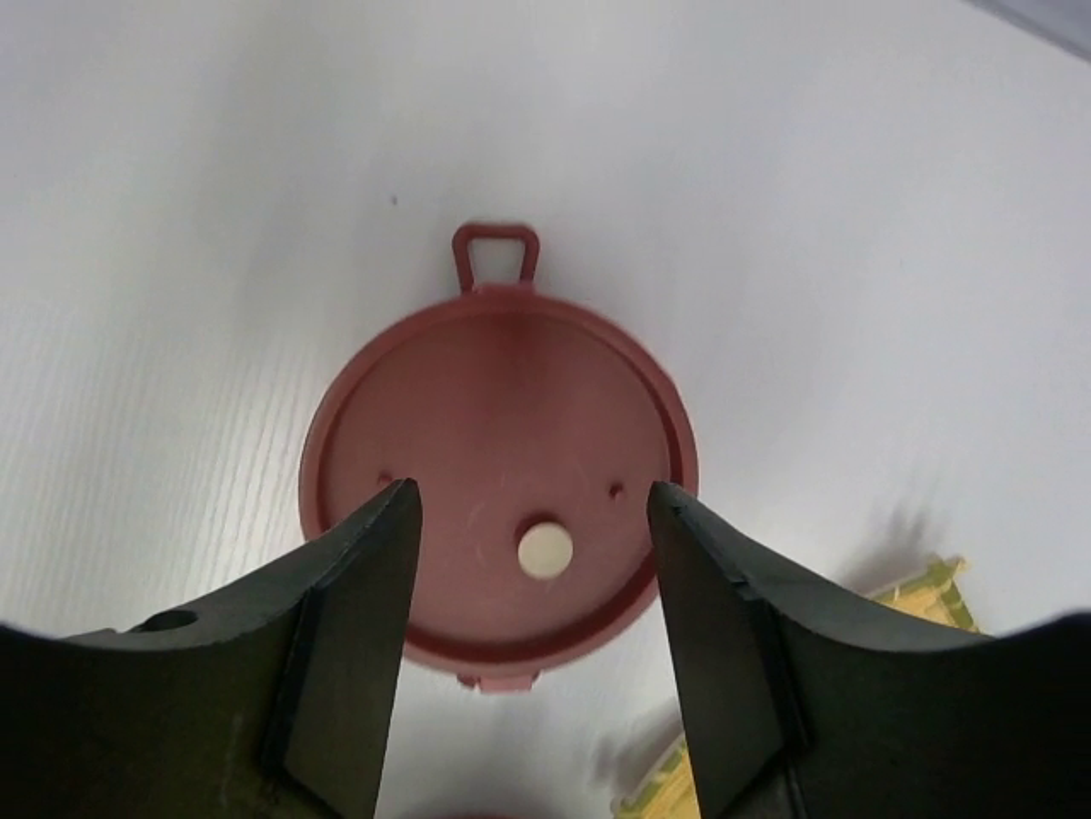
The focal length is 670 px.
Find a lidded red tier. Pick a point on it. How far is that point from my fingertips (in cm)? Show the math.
Where the fingertips would meet: pixel (539, 502), depth: about 14.9 cm
Lidded red tier: pixel (493, 401), depth: about 25.0 cm
Ahead = object depth - fingertip depth = 25.0 - 14.9 = 10.1 cm
Right of the fingertips: about -1.9 cm
Down from the fingertips: about -2.5 cm
Total distance = sqrt(ahead^2 + right^2 + down^2) = sqrt(10.1^2 + (-1.9)^2 + (-2.5)^2) = 10.6 cm
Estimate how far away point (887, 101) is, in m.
0.321
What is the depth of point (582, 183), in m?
0.305
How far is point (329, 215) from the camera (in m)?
0.290
